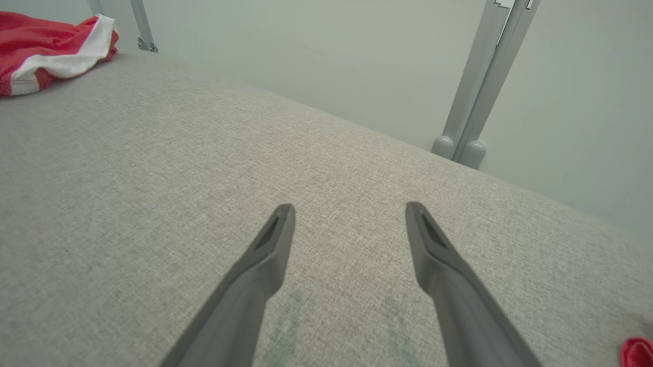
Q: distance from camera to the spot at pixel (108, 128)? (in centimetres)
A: 24.2 cm
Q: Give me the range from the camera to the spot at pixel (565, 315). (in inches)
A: 5.1 in
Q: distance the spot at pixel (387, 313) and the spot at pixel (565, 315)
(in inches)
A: 3.6 in
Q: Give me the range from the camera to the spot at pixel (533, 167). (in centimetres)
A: 47.9 cm
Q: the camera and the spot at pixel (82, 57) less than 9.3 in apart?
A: no
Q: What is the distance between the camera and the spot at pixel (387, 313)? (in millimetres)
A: 126 mm
